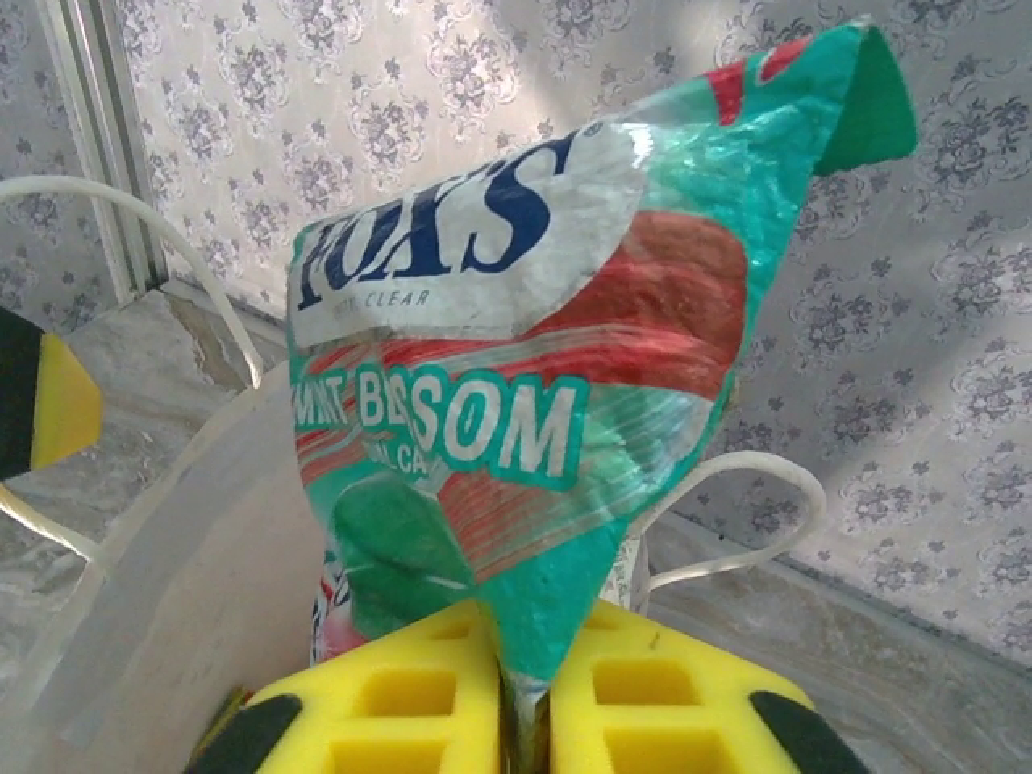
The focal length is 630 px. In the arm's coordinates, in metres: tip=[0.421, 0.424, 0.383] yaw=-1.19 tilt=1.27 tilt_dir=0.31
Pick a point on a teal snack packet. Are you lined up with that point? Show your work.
Teal snack packet: at (532, 371)
Going straight down, the gripper lands at: (525, 626)
Offset right in the picture ≈ -0.008 m
Offset up in the picture ≈ 0.011 m
Picture right, in the arm's axes = (cos(yaw), sin(yaw)) = (cos(-1.19), sin(-1.19)) = (0.372, -0.928)
Picture up, in the arm's axes = (-sin(yaw), cos(yaw)) = (0.928, 0.372)
Move = offset right * picture right + offset up * picture up = -0.008 * (0.372, -0.928) + 0.011 * (0.928, 0.372) = (0.007, 0.012) m
New position = tip + move = (0.421, 0.424) + (0.007, 0.012) = (0.428, 0.436) m
Length of the move = sqrt(0.007^2 + 0.012^2) = 0.014 m
Lined up (within 0.02 m)? 0.014 < 0.02, so yes
